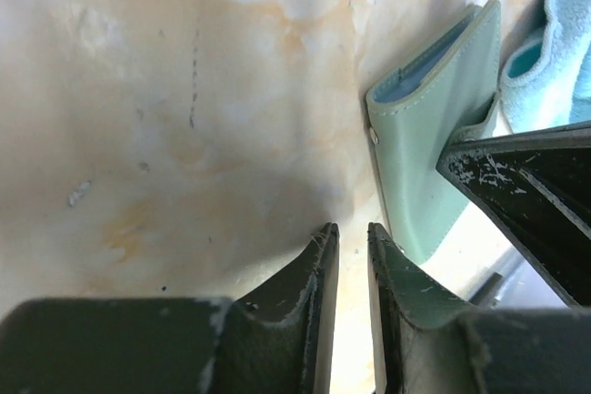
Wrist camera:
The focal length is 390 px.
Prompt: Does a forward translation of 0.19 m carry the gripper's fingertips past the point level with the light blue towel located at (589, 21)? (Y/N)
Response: Y.

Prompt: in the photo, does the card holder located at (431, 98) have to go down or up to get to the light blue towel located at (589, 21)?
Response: Up.

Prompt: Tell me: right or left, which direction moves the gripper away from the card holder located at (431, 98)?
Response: Left.

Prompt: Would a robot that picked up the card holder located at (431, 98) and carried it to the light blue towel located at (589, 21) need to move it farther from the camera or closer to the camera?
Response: Farther.

